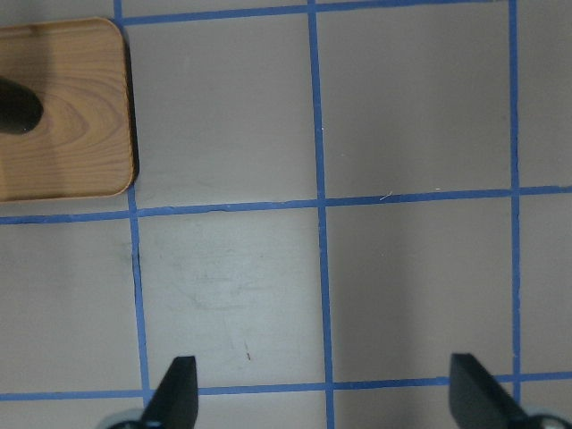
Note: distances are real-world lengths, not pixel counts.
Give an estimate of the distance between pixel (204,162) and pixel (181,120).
approx. 5.9 cm

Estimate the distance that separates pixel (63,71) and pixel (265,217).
approx. 31.4 cm

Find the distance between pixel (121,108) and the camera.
approx. 51.8 cm

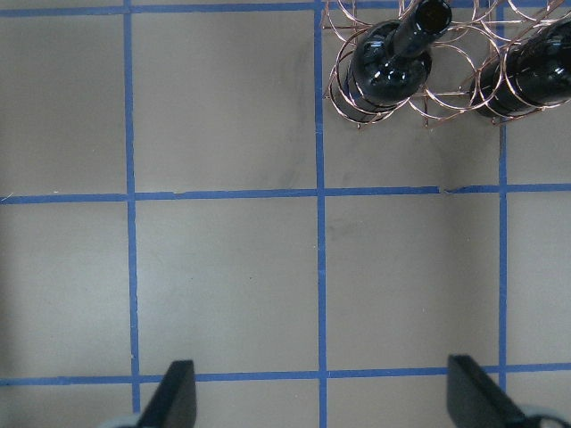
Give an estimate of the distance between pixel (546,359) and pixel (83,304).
approx. 61.3 cm

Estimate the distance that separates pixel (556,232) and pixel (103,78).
approx. 61.9 cm

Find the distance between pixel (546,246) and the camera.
approx. 53.8 cm

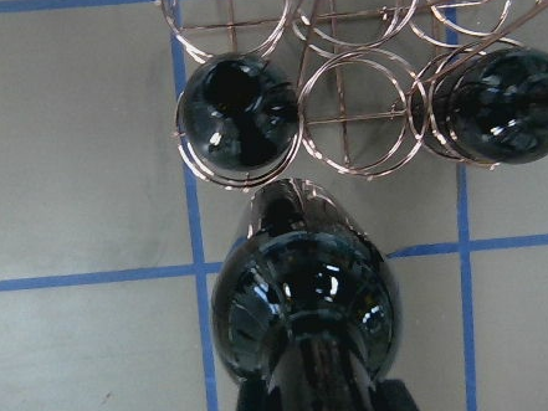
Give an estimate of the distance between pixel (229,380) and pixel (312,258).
approx. 36.3 cm

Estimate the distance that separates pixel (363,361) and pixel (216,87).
approx. 19.5 cm

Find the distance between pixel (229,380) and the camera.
approx. 52.2 cm

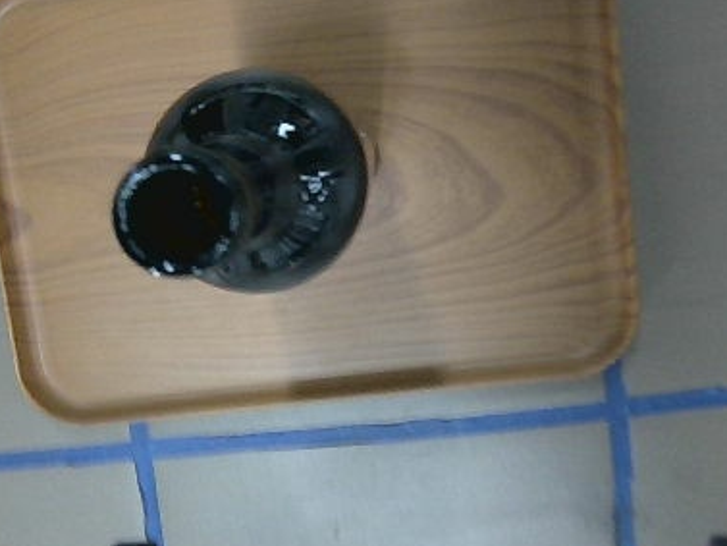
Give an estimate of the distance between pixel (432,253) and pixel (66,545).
approx. 25.0 cm

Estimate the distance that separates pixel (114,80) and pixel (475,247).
approx. 19.4 cm

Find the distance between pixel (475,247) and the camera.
approx. 43.6 cm

